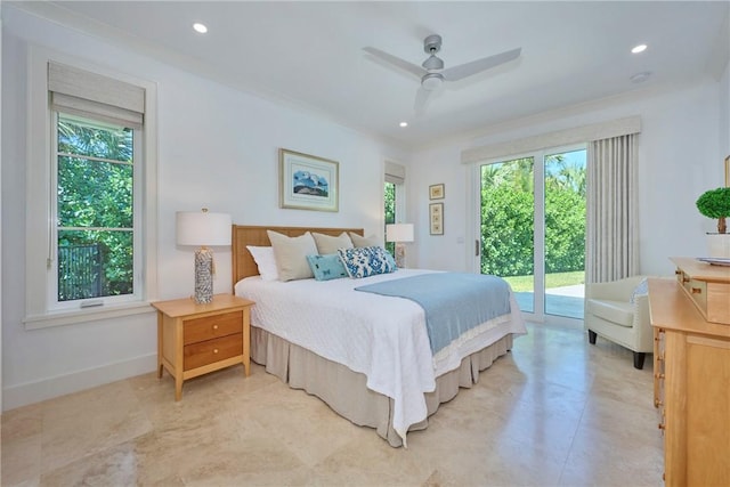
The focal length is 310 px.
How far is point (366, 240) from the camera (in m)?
3.760
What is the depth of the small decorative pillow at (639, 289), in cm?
281.5
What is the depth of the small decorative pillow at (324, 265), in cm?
294.5
